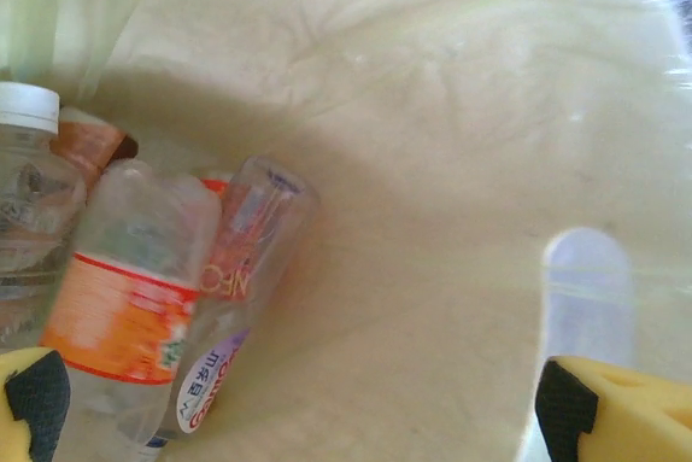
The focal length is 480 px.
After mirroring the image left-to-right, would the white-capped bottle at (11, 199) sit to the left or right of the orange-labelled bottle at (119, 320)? right
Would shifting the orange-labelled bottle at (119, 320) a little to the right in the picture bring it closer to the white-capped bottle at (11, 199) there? no
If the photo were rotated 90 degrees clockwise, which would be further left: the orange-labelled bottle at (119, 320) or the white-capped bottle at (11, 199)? the orange-labelled bottle
